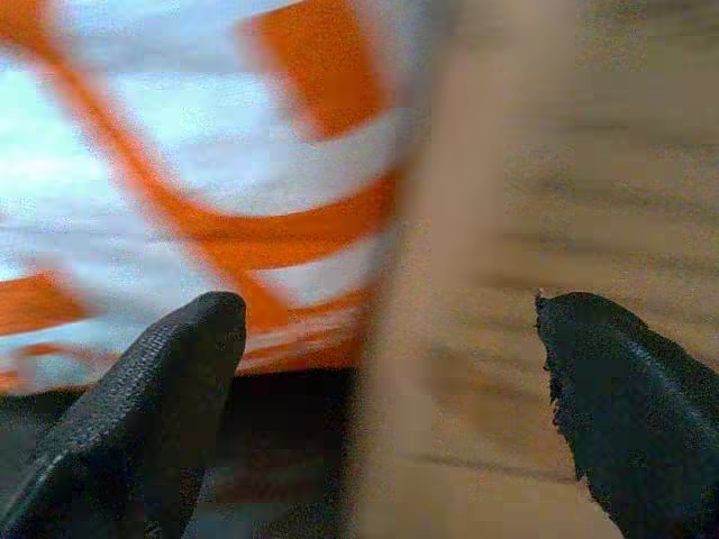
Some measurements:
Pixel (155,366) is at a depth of 0.067 meters.
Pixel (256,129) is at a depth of 0.209 meters.
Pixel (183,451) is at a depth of 0.071 meters.
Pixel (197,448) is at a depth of 0.075 meters.
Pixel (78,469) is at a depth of 0.055 meters.
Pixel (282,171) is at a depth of 0.224 meters.
